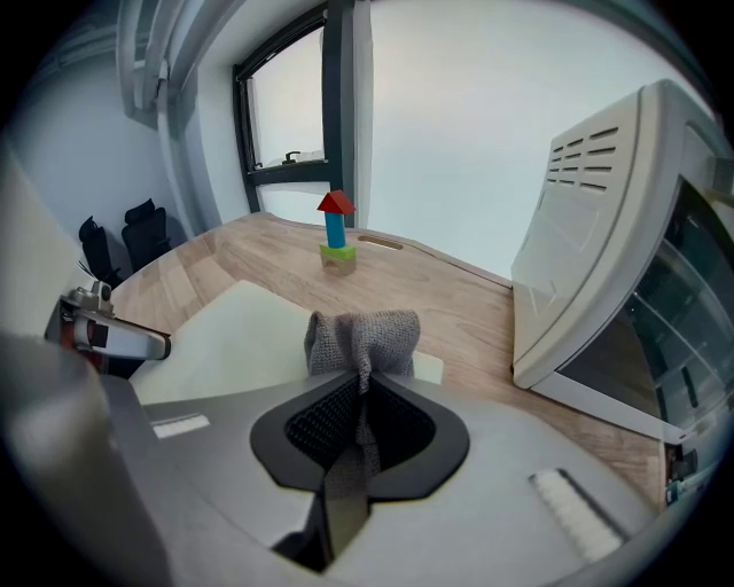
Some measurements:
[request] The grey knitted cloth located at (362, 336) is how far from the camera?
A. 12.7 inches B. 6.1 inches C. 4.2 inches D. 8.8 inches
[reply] C
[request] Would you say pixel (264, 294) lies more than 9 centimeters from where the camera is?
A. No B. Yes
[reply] B
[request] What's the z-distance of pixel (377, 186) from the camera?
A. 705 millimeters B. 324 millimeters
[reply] A
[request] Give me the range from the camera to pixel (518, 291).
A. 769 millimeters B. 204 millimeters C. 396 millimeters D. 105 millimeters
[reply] B
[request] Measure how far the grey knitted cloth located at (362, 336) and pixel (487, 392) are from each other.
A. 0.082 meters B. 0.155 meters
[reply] B
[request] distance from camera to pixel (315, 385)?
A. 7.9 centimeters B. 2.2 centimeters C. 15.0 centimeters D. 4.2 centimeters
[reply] A
